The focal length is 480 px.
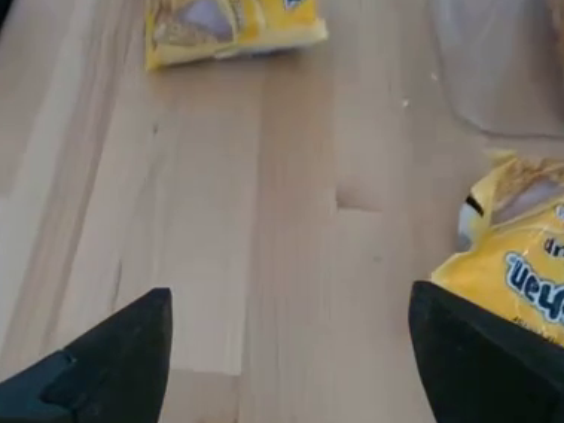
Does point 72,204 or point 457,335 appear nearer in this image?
point 457,335

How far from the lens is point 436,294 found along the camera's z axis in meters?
0.10

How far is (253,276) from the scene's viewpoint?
0.24 m

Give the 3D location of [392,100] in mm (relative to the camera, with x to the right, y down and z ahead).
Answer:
(69, -70, 318)

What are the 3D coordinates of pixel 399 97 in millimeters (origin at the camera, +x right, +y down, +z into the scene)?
(74, -72, 320)

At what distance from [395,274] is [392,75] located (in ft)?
0.48

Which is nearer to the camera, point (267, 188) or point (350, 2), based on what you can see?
point (267, 188)

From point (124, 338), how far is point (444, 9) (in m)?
0.36

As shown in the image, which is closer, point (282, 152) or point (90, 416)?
point (90, 416)

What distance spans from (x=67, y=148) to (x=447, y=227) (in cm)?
21.9

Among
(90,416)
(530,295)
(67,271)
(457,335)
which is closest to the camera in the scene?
(90,416)

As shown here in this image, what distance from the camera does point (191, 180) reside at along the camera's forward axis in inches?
10.65

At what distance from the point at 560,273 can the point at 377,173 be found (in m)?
0.11

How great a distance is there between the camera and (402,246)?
0.26 meters

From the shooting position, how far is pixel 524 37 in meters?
0.36

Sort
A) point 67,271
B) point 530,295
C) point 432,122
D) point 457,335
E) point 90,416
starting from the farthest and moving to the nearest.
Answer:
point 432,122
point 67,271
point 530,295
point 457,335
point 90,416

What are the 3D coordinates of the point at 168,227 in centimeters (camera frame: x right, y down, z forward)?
(-6.0, 0.8, 25.2)

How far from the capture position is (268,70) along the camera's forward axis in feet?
1.06

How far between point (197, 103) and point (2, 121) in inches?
4.68

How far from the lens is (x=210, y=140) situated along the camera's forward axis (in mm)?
288

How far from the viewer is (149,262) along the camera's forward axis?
240 mm

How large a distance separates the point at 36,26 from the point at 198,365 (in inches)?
10.45

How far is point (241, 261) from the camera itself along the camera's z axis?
0.25 m
